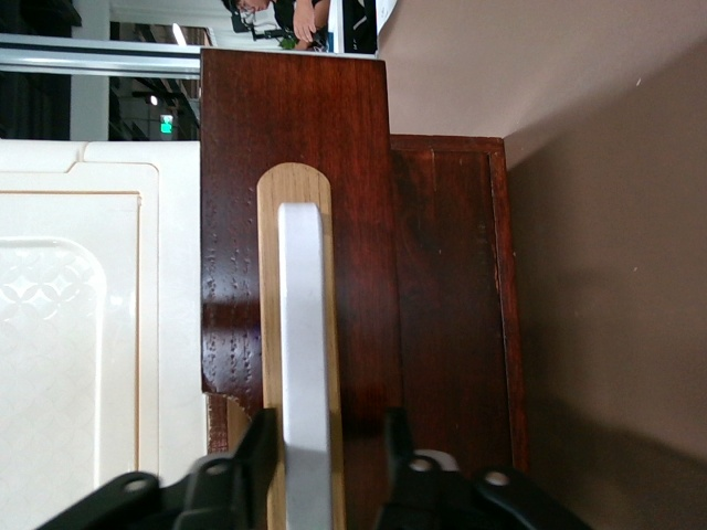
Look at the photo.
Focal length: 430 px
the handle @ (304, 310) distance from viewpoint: 144 millimetres
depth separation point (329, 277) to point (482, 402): 127 millimetres
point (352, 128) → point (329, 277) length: 71 millimetres
